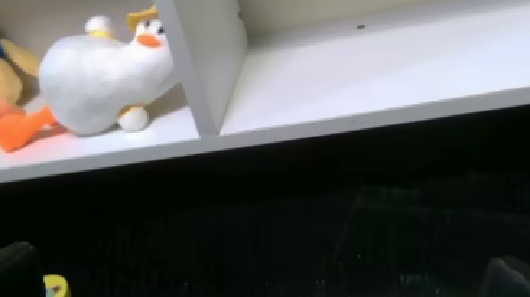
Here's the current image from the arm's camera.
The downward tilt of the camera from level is 31°.
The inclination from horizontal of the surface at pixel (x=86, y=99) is 88°.
